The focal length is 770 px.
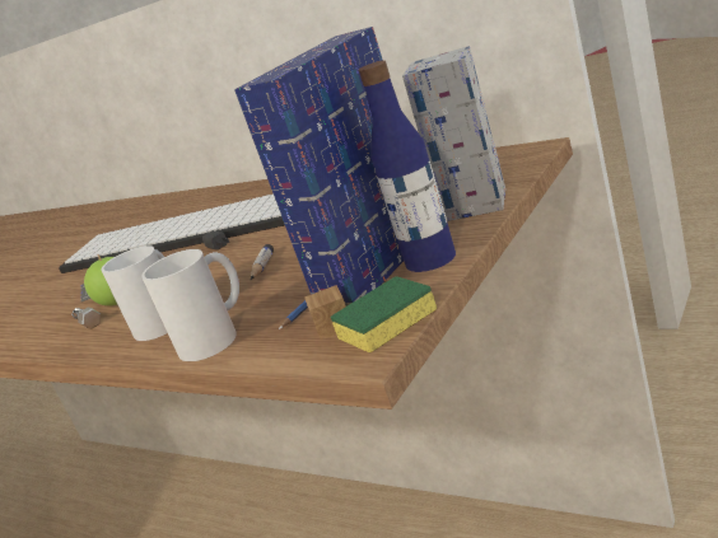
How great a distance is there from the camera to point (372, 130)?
2.715 feet

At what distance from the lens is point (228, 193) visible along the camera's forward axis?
143.7cm

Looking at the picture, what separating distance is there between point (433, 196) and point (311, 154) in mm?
151

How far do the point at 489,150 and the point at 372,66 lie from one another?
21.3 cm

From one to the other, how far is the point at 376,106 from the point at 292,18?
0.625 m

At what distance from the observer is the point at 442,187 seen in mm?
961

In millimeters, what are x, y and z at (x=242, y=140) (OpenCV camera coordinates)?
(-236, -260, 1550)

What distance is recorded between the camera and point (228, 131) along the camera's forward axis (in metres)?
1.556

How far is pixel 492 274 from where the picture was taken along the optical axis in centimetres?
142.2

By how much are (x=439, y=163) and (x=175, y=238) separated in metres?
0.492

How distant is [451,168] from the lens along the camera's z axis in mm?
947

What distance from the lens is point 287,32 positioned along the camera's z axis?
1.373 m

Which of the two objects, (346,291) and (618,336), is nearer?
(346,291)

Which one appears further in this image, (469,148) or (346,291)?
(469,148)

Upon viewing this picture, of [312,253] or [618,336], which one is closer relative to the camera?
[312,253]

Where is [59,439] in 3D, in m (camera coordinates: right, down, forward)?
(-1.020, 0.580, 2.589)

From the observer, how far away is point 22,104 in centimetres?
182.8

